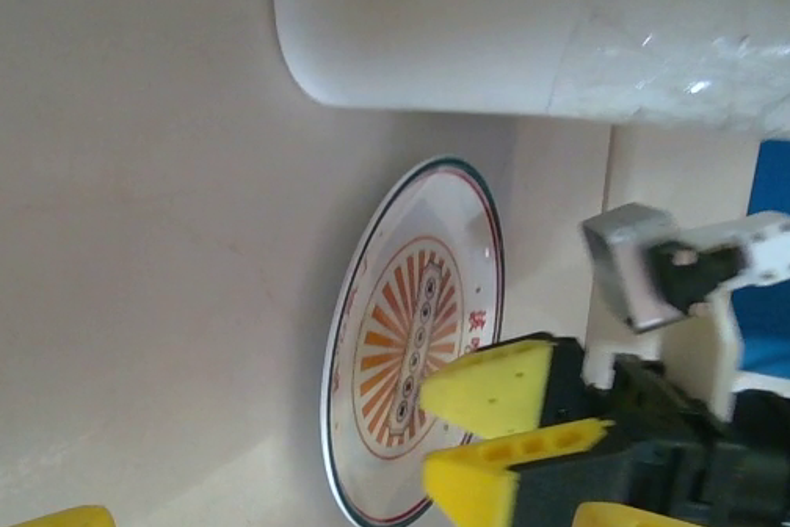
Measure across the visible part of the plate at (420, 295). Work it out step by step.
Real size ≈ 18.3 cm
Edges: (358, 525), (462, 162)
Size in pixels = √((462 - 358)² + (525 - 162)²) = 378 px
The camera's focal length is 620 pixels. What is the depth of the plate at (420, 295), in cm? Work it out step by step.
Distance = focal length × real size / size in pixels = 620 × 18.3 / 378 = 30.0 cm
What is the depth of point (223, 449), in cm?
21.2
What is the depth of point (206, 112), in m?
0.180
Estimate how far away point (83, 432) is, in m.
0.164
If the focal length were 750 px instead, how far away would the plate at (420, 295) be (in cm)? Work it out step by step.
Distance = focal length × real size / size in pixels = 750 × 18.3 / 378 = 36.3 cm
